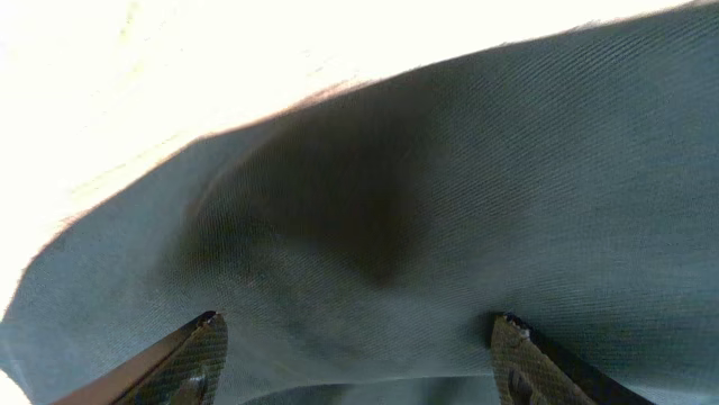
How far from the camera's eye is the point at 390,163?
10.2cm

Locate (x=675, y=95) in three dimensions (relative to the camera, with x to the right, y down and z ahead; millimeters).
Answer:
(65, -22, 75)

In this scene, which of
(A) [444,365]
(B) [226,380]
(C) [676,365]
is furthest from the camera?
(B) [226,380]

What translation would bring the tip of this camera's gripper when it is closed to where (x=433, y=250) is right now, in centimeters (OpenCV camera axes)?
(2.1, -2.1, 0.5)

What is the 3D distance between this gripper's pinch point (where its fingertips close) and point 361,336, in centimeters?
2.3

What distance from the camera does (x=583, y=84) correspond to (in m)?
0.08

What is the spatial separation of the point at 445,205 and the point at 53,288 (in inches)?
7.02

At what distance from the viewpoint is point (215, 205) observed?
127mm

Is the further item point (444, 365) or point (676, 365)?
point (444, 365)

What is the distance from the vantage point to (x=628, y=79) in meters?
0.08

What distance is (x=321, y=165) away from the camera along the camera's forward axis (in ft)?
0.36

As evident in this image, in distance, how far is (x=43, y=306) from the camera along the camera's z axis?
16.6cm

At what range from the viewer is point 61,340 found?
0.552 ft

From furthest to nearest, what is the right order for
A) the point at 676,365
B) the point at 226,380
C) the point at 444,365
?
the point at 226,380, the point at 444,365, the point at 676,365

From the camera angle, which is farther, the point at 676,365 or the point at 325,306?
the point at 325,306

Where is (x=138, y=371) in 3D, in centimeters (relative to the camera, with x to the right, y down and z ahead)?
(-3.8, 2.9, 6.2)

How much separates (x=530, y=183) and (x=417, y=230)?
31mm

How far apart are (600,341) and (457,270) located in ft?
0.12

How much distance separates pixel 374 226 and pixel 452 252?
23 millimetres

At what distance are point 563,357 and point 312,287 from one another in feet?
0.24

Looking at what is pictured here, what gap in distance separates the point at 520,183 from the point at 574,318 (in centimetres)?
3.6

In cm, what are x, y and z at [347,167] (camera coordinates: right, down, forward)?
(-0.4, -1.1, 10.7)

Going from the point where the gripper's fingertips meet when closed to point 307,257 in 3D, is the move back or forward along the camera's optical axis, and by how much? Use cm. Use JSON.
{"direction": "forward", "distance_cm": 2.1}

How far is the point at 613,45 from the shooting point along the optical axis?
7.7 cm

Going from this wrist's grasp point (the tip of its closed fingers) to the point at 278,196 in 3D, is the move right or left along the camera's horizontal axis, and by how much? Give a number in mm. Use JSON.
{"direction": "left", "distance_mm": 25}

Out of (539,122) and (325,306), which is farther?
(325,306)

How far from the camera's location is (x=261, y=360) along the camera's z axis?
13.7 centimetres
